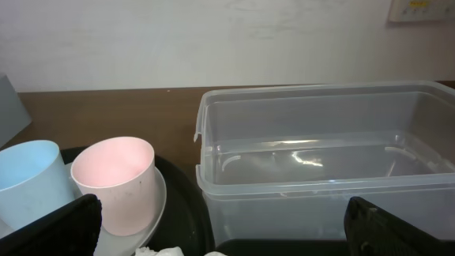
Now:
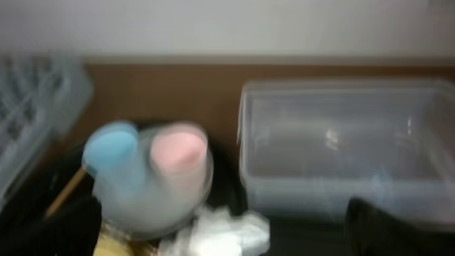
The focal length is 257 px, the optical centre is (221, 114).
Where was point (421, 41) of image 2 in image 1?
[386, 61]
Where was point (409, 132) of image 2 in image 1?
[398, 142]
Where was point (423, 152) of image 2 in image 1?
[419, 163]
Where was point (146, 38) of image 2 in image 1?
[99, 64]
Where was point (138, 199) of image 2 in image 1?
hidden
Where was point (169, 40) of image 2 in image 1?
[125, 66]
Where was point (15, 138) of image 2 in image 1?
out of view
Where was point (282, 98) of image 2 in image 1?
[251, 104]
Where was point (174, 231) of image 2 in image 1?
out of view
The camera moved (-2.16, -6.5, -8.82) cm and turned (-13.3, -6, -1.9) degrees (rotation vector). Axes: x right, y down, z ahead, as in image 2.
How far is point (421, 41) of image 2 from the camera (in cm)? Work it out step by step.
In image 1: (386, 61)
Lens distortion: small
Without the rotation = (386, 61) rotated by (13.3, 6, 1.9) degrees = (446, -6)
Shift in y = -6 - 41 = -47 px
Pixels from centre = -6 - 114 = -120 px
Depth = (focal length · move down - pixels from centre · move ahead) / shift = (257 · (-6.5) - (-120) · (-8.82)) / (-47) = (-1670.5 - 1058.4) / (-47) = -2728.9 / (-47) = 58.1 cm
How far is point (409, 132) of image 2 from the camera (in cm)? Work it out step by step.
In image 1: (398, 142)
Lens distortion: small
Without the rotation = (398, 142) rotated by (13.3, 6, 1.9) degrees = (441, 89)
Shift in y = 89 - 132 = -43 px
Pixels from centre = 89 - 114 = -25 px
Depth = (focal length · move down - pixels from centre · move ahead) / shift = (257 · (-6.5) - (-25) · (-8.82)) / (-43) = (-1670.5 - 220.5) / (-43) = -1891 / (-43) = 44.0 cm
